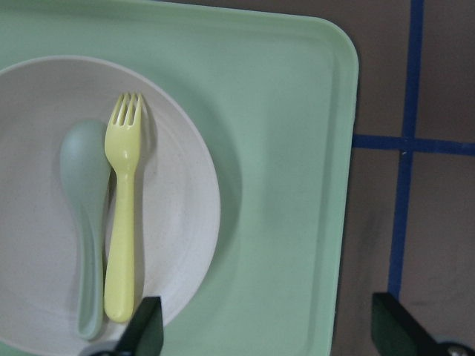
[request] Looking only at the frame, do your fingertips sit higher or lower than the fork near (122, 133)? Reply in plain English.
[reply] The fingertips are lower in the frame.
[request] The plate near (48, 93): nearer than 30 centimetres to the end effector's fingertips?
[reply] yes
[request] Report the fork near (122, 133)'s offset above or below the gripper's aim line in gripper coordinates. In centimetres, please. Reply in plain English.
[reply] The TCP, moving up or down in the end effector's frame to center on the fork near (122, 133), needs to go 8.0 centimetres up.
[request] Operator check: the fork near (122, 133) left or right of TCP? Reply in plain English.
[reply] The fork near (122, 133) lies to the gripper's left.
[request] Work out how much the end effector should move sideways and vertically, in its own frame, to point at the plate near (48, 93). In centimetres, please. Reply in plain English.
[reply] To line the gripper up with the plate near (48, 93) in its own frame, it should move 14.4 centimetres to the left and 10.9 centimetres up.
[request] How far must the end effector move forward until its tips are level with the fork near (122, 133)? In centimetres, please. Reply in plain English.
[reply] The forward distance from the fingertips along the tool axis to the fork near (122, 133) is 7.6 centimetres.
